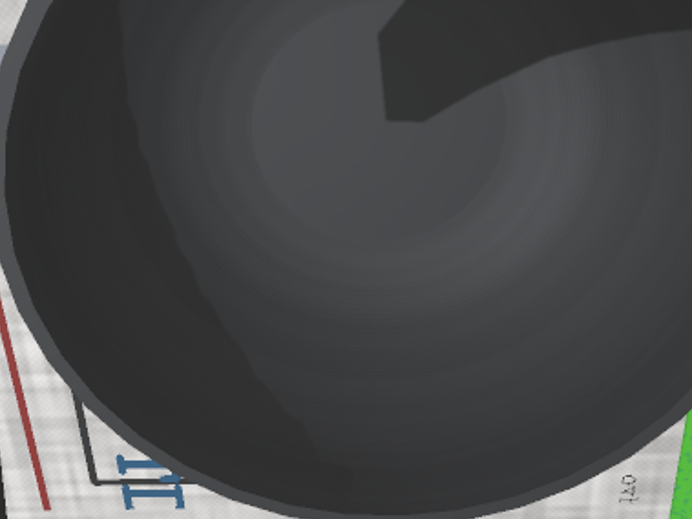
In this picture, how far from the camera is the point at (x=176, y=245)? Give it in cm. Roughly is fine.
20
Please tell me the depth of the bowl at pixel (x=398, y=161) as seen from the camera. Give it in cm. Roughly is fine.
20
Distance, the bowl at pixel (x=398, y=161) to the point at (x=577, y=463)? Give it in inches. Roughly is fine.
3
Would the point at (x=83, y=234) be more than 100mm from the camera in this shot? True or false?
true
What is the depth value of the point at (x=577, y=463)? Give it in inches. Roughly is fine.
7
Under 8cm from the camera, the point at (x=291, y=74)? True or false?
false
